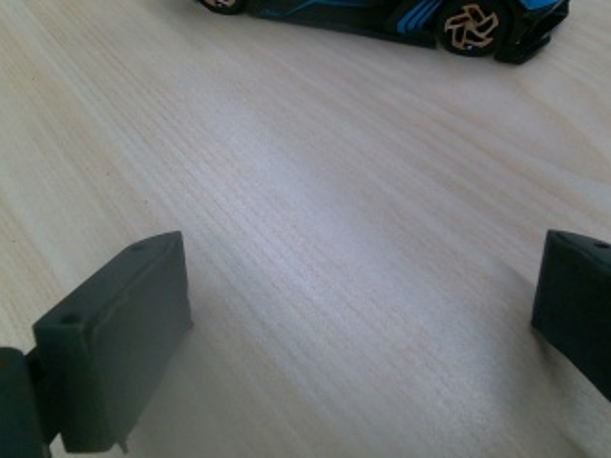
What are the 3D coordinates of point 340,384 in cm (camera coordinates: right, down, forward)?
(0.8, 3.5, 9.3)

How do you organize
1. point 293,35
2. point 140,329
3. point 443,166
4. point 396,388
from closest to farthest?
point 140,329 → point 396,388 → point 443,166 → point 293,35

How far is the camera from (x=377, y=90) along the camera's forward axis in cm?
13.6

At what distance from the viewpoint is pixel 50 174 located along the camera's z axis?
12.6cm

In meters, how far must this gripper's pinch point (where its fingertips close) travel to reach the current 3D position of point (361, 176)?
0.023

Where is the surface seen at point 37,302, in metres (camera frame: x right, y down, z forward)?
(-0.067, 0.018, 0.107)

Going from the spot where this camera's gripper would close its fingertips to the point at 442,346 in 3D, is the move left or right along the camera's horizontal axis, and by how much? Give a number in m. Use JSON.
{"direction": "right", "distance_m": 0.018}

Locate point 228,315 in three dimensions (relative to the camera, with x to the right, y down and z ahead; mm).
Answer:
(-19, 21, 102)

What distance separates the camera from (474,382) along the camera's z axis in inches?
3.61

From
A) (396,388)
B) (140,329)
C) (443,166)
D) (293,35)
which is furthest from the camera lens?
(293,35)

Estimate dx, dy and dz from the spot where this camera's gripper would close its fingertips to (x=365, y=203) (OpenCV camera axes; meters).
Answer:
(0.003, -0.014, 0.003)

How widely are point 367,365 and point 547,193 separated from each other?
0.232ft

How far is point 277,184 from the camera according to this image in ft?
0.393

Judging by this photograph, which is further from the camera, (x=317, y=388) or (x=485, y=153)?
(x=485, y=153)

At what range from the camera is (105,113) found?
136 mm

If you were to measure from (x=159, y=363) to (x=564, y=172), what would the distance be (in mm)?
117

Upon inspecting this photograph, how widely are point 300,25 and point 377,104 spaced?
0.047m

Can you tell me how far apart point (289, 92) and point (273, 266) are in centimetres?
6.2

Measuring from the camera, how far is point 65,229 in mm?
116

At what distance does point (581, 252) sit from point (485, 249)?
34 mm

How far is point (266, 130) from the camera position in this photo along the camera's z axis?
0.425ft

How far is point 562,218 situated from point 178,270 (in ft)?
0.326

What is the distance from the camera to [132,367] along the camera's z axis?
0.224 ft

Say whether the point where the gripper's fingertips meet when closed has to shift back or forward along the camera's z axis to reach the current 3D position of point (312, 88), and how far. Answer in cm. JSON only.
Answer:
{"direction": "forward", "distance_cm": 2.5}

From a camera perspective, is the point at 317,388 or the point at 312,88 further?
the point at 312,88

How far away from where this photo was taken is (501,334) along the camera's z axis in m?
0.096

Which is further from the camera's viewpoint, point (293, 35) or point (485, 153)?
point (293, 35)
